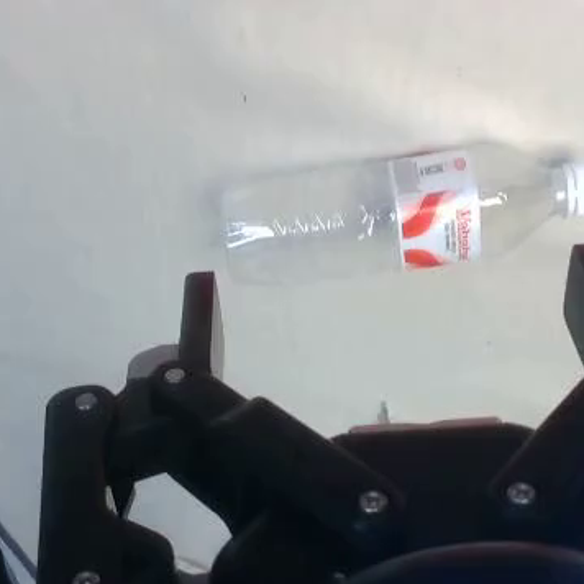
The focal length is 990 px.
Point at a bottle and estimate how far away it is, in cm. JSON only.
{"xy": [442, 209], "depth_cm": 58.6}
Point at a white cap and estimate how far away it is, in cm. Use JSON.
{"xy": [579, 176], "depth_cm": 59.5}
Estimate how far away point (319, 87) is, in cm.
58.8
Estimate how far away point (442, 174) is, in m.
0.592
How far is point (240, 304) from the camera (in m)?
0.724
